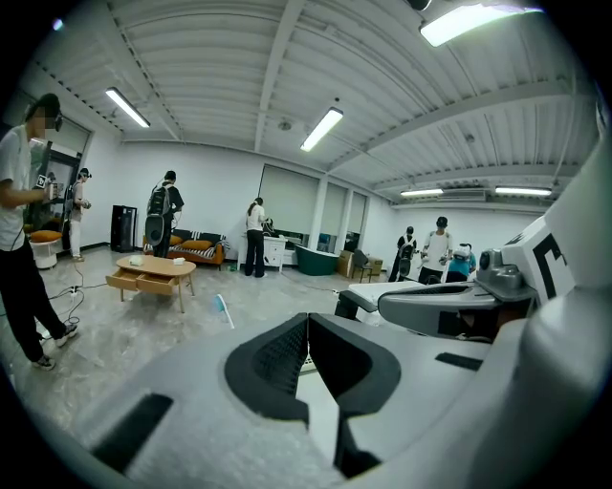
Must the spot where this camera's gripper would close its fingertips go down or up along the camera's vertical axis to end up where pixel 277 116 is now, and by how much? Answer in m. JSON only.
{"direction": "up", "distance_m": 1.959}

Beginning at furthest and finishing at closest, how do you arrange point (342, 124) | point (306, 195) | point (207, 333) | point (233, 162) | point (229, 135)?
point (306, 195), point (233, 162), point (229, 135), point (342, 124), point (207, 333)

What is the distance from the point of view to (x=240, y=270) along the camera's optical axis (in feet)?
9.241

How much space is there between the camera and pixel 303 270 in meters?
3.441

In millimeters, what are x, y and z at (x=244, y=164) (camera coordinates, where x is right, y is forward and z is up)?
(-1462, 3073, 1908)

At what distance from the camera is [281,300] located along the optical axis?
201.3 centimetres

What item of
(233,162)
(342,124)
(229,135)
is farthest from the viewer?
(233,162)

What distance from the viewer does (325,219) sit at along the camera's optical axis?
414.9 centimetres

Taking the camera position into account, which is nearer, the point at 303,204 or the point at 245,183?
the point at 245,183

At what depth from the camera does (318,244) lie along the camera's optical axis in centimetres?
427.8

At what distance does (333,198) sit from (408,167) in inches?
85.21

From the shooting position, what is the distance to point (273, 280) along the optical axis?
8.928ft

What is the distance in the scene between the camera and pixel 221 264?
2712 millimetres

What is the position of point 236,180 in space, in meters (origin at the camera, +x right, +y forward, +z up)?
(-1.616, 3.070, 1.487)

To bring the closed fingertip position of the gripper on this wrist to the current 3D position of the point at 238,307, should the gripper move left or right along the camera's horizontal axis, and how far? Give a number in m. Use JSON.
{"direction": "left", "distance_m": 0.826}

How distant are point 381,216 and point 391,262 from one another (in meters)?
1.880

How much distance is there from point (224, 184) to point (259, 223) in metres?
1.486

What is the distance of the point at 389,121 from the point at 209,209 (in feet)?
12.563

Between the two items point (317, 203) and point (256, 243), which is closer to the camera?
point (256, 243)

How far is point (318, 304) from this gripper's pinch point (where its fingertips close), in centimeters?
217.3

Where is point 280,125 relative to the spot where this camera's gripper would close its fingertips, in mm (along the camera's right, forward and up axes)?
(-356, 1597, 1747)

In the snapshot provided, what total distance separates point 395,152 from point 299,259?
312.4cm

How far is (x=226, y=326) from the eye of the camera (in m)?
1.221

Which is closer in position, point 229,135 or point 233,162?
point 229,135

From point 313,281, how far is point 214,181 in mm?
3196

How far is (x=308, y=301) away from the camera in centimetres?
213.5

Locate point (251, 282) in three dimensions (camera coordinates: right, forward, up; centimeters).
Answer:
(-93.6, 241.4, -68.5)
